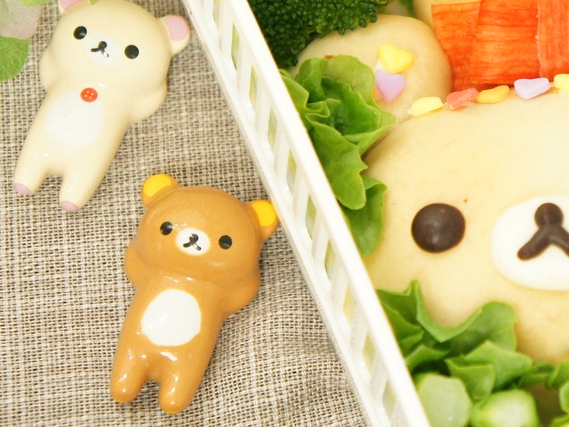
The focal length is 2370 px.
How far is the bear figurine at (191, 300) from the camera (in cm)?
47.3
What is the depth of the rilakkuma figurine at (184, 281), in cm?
47.3
